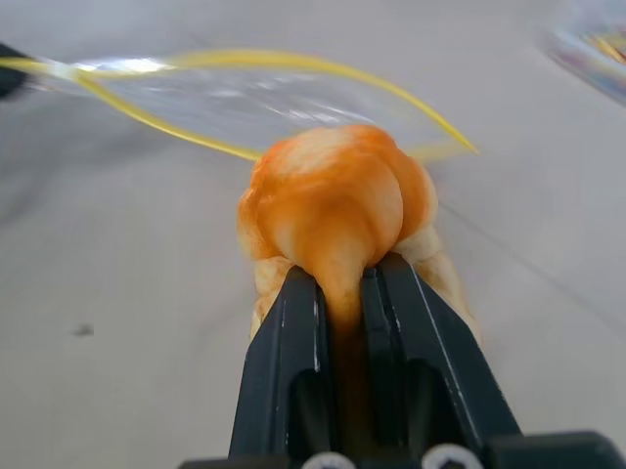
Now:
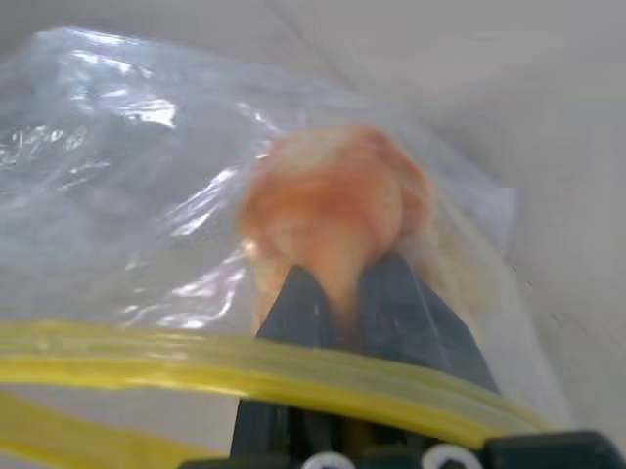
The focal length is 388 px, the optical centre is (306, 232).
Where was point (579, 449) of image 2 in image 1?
on the gripper
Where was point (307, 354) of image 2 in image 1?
moved
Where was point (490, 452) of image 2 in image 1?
on the gripper
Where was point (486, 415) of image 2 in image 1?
on the gripper
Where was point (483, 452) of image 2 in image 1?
on the gripper
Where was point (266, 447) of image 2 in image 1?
on the gripper
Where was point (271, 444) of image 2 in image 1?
on the gripper
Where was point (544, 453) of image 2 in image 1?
on the gripper
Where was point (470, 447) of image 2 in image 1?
on the gripper
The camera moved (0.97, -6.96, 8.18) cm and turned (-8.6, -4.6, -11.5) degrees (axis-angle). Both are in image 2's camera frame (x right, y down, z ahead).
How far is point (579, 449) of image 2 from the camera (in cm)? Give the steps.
In image 1: it moves with the camera, so can't triangulate
Depth ≈ 5.5 cm
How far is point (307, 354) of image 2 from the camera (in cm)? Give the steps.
In image 1: it moved, so can't triangulate
Depth ≈ 8.3 cm
